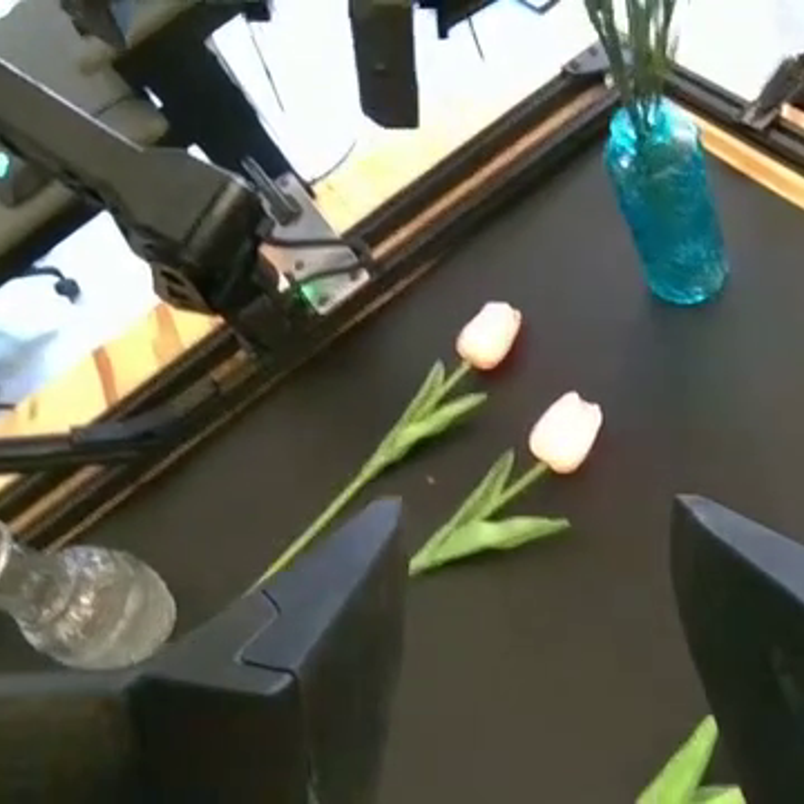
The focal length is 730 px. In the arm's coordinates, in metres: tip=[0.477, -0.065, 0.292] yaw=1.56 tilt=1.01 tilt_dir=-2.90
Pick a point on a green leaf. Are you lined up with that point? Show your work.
Green leaf: at (505, 534)
Going straight down, the gripper lands at: (742, 773)
Gap right in the image ≈ -0.106 m
Gap up in the image ≈ 0.127 m
Image right, in the arm's axes = (cos(yaw), sin(yaw)) = (cos(1.56), sin(1.56)) = (0.011, 1.000)
Image up, in the arm's axes = (-sin(yaw), cos(yaw)) = (-1.000, 0.011)
Move = gap right · image right + gap up · image up = -0.106 · (0.011, 1.000) + 0.127 · (-1.000, 0.011) = (-0.128, -0.105) m
Target = tip + move = (0.477, -0.065) + (-0.128, -0.105) = (0.349, -0.170) m
Distance to move = √((-0.128)² + (-0.105)²) = 0.166 m
Lined up (within 0.02 m)? 0.166 ≥ 0.02, so no
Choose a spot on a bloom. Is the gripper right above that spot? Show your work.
Bloom: at (566, 432)
Going straight down, the gripper lands at: (742, 773)
Gap right in the image ≈ -0.064 m
Gap up in the image ≈ 0.181 m
Image right, in the arm's axes = (cos(yaw), sin(yaw)) = (cos(1.56), sin(1.56)) = (0.011, 1.000)
Image up, in the arm's axes = (-sin(yaw), cos(yaw)) = (-1.000, 0.011)
Move = gap right · image right + gap up · image up = -0.064 · (0.011, 1.000) + 0.181 · (-1.000, 0.011) = (-0.182, -0.062) m
Target = tip + move = (0.477, -0.065) + (-0.182, -0.062) = (0.295, -0.127) m
Distance to move = √((-0.182)² + (-0.062)²) = 0.192 m
Lined up (within 0.02 m)? 0.192 ≥ 0.02, so no
